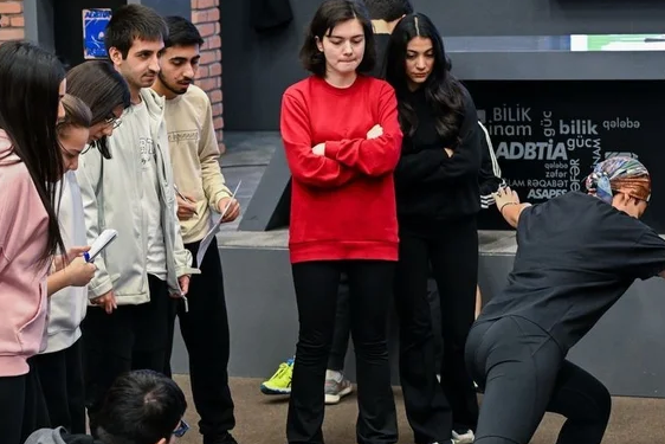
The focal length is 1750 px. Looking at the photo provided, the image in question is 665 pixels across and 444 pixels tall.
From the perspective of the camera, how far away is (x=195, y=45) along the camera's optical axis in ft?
17.8

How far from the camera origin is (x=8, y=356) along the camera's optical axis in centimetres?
392

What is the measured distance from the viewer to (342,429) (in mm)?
6280

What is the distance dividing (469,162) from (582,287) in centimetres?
131

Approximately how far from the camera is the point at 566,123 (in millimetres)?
6906

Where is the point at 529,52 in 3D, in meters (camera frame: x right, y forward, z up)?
(0.76, 6.77, 0.65)

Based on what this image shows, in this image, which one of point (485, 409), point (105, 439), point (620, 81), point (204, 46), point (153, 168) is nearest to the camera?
point (105, 439)

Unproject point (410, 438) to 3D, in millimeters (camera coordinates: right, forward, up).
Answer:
(271, 6088, -756)

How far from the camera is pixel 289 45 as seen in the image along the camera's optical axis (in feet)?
32.1

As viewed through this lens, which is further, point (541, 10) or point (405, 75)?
point (541, 10)

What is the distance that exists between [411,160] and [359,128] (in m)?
0.26

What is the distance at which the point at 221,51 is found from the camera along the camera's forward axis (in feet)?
32.5

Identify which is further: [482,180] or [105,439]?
[482,180]

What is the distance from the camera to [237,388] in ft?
22.7

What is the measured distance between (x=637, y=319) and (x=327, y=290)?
1.49 m

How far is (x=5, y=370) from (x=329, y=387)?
2908 millimetres

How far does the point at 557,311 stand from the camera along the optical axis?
4.42 m

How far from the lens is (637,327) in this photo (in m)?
6.51

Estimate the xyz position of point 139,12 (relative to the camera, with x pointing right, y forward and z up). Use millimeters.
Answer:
(-563, 5095, 610)

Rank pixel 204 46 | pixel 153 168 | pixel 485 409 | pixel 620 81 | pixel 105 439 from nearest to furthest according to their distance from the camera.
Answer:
1. pixel 105 439
2. pixel 485 409
3. pixel 153 168
4. pixel 620 81
5. pixel 204 46

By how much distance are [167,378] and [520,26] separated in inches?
233

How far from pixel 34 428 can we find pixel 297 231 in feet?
5.23

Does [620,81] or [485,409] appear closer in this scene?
[485,409]
